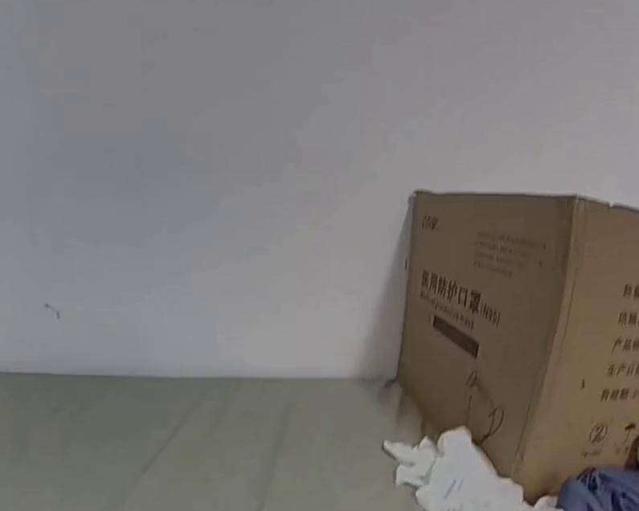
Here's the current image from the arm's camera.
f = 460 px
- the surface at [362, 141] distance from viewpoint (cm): 114.3
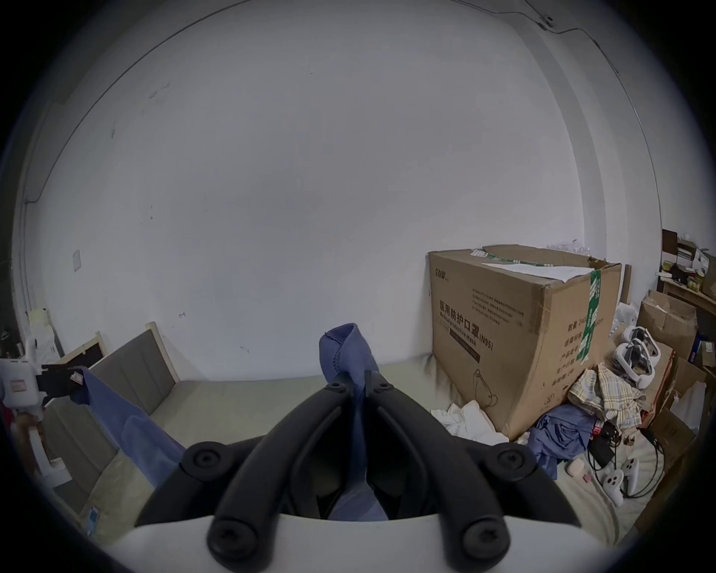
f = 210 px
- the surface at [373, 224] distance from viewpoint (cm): 85.4
